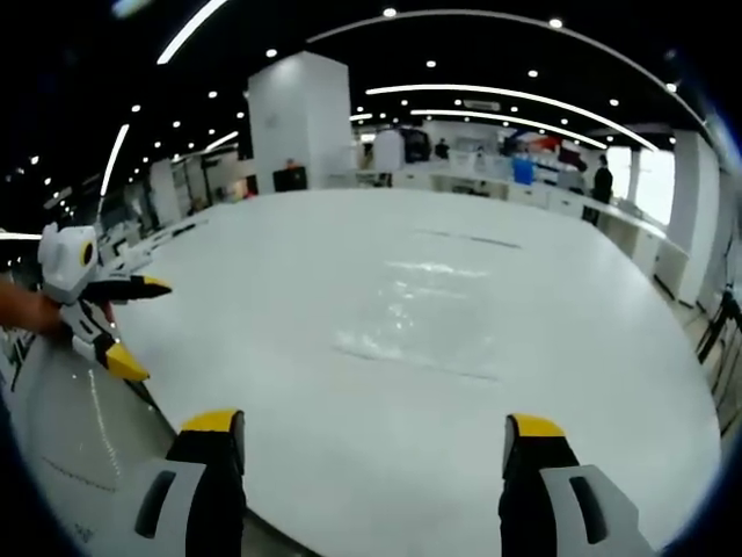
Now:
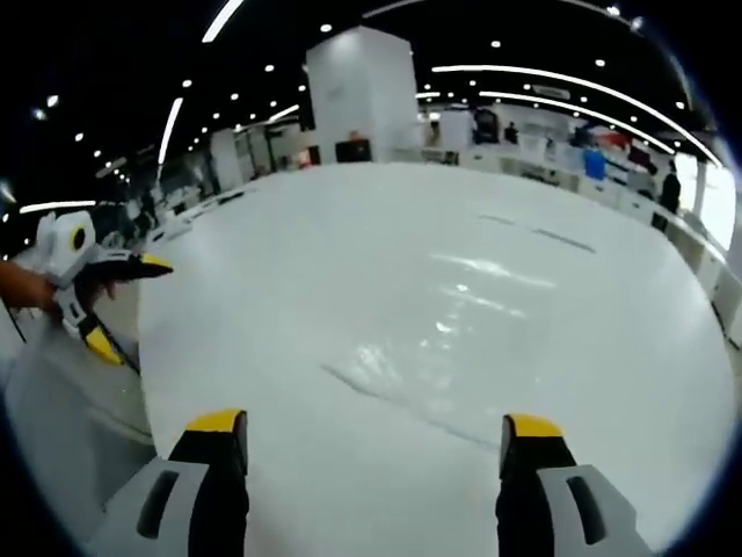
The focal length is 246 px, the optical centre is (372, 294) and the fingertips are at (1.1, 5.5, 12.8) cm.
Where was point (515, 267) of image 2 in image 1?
[459, 272]
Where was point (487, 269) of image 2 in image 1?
[434, 276]
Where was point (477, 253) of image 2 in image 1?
[421, 263]
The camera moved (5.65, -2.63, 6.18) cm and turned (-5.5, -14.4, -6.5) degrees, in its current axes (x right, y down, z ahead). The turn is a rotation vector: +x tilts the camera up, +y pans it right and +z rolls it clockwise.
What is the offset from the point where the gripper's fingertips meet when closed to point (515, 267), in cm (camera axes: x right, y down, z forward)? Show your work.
Match in image 1: (459, 272)
Lens distortion: too large to triangulate
Estimated depth ≈ 27.8 cm
Right of the camera ≈ 18.5 cm
Down from the camera ≈ -3.5 cm
Offset = (right, down, depth) - fingertips = (18.5, -3.5, 27.8) - (1.1, 5.5, 12.8) = (17.4, -9.0, 15.0) cm
If I closed now, would that point be between the fingertips? no
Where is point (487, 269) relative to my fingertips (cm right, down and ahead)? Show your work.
Match in image 1: (434, 276)
Lens distortion: too large to triangulate
Estimated depth ≈ 27.9 cm
Right of the camera ≈ 14.3 cm
Down from the camera ≈ -3.0 cm
Offset = (right, down, depth) - fingertips = (14.3, -3.0, 27.9) - (1.1, 5.5, 12.8) = (13.2, -8.5, 15.1) cm
If I closed now, would that point be between the fingertips? no
